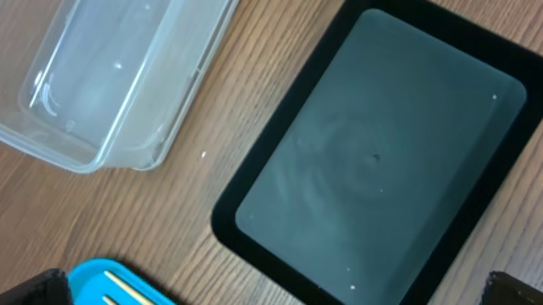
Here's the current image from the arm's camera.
measured distance the spot at pixel (239, 44) to the spot at pixel (82, 268) (centimetres) = 27.1
the spot at pixel (239, 44) range from camera (centimetres) = 43.0
range to the spot at pixel (180, 46) (centimetres) = 38.8
distance between the spot at pixel (373, 15) and the spot at pixel (130, 231) (centimetres) = 31.9
